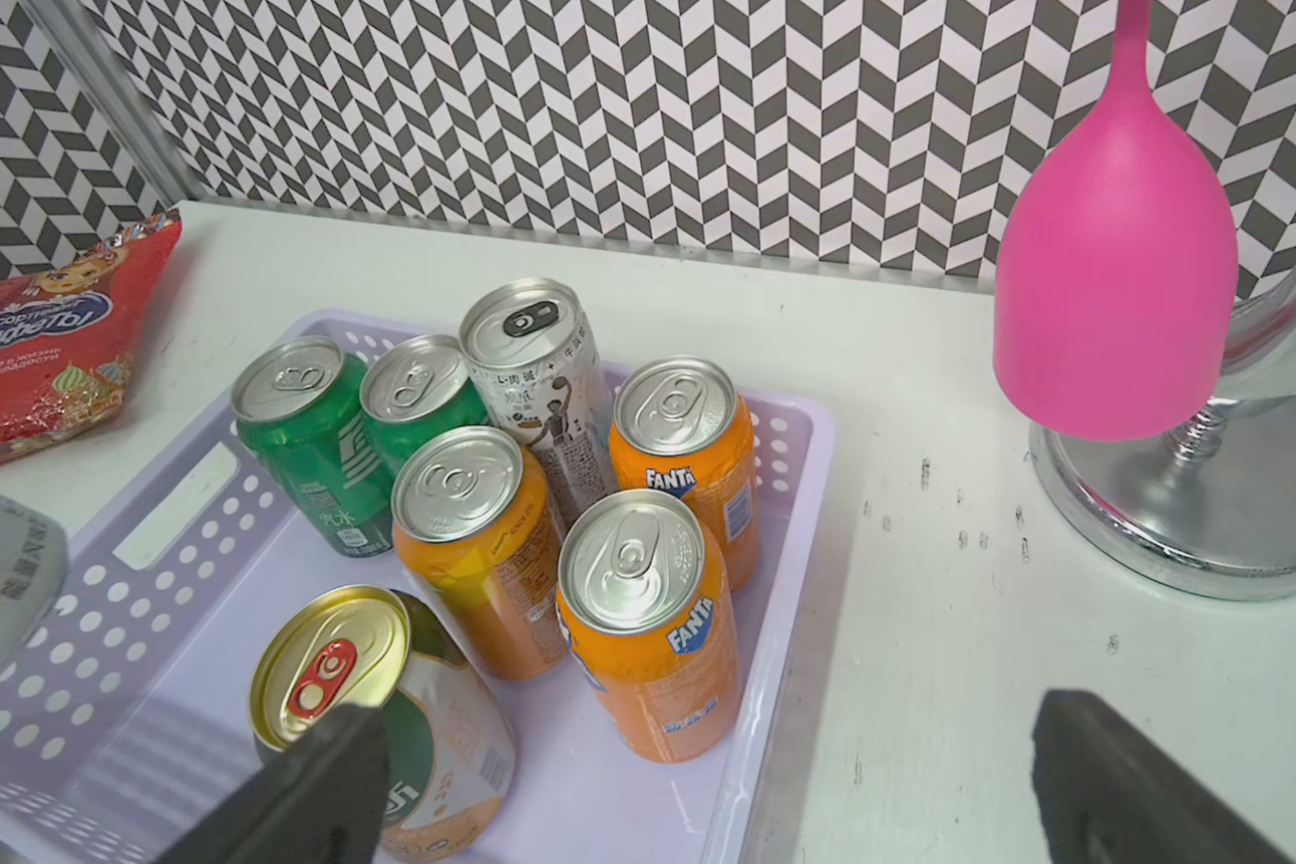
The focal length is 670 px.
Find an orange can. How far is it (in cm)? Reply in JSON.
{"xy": [641, 569], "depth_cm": 23.9}
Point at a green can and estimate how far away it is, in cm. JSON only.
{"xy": [293, 397], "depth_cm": 32.4}
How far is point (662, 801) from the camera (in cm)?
29.2
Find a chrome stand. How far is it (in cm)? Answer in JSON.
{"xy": [1236, 527], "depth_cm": 32.7}
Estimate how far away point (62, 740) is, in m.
0.33
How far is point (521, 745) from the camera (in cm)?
31.3
